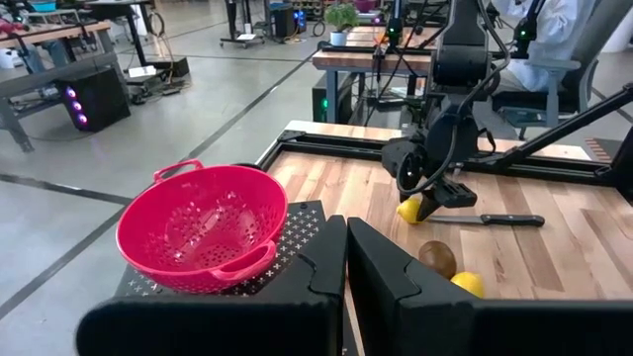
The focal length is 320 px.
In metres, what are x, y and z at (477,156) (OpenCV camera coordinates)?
(0.371, -0.056, 0.746)

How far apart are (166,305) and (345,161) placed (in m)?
0.75

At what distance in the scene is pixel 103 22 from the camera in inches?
126.11

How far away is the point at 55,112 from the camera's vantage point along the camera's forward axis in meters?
3.51

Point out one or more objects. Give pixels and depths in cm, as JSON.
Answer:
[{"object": "colander", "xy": [203, 226], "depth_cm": 35.1}]

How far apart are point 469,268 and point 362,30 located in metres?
2.12

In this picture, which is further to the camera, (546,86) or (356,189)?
(546,86)

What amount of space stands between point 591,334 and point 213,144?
2973mm

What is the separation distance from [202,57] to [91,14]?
2.13 meters

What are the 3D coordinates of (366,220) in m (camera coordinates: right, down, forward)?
(0.089, 0.073, 0.596)

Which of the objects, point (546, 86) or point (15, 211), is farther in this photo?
point (15, 211)

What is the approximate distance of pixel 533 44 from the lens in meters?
1.58

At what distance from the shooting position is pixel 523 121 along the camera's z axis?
1964 millimetres

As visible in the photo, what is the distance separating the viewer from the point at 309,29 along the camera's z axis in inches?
250.86

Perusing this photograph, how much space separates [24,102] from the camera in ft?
9.86

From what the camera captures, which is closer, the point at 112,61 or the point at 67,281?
the point at 67,281

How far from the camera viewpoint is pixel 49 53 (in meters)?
3.02

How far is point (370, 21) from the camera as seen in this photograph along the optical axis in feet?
7.12
